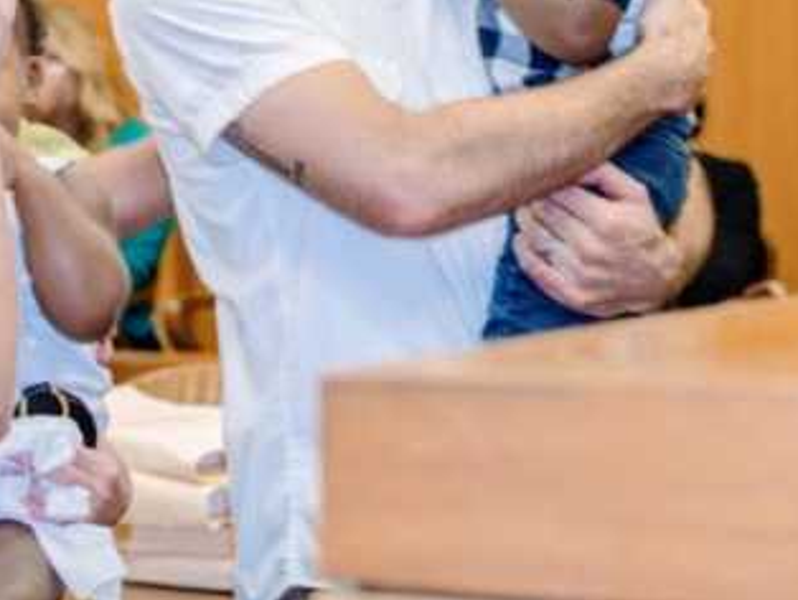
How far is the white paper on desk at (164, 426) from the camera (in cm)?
335.9
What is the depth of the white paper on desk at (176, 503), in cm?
323.0
